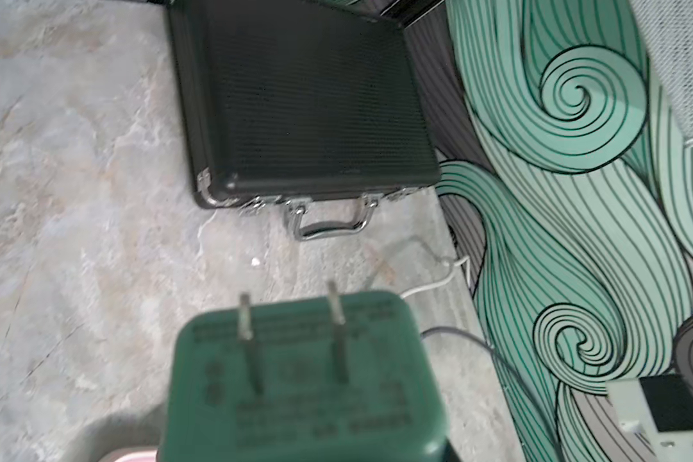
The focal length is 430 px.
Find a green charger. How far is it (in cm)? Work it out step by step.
Location: (296, 408)
Edge pixels: (165, 429), (448, 421)
Size in the image = √((448 − 165)² + (429 − 421)²) = 283 px
Actual size ≈ 4.2 cm
Depth = focal length × actual size ÷ size in the image = 430 × 4.2 ÷ 283 = 6.4 cm
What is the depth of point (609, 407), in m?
0.546
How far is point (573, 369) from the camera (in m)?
0.572
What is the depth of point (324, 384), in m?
0.066
